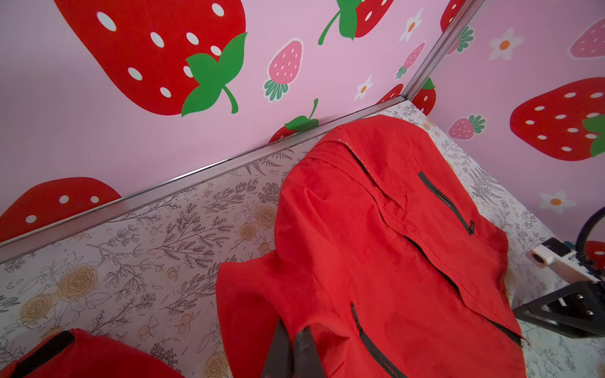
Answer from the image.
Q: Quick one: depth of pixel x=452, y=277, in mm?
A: around 352 mm
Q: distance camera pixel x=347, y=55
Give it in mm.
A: around 405 mm
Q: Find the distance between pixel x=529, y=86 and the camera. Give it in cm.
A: around 49.7 cm
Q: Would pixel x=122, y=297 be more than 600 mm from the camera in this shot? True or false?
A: false
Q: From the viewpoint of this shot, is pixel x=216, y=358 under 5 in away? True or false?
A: false
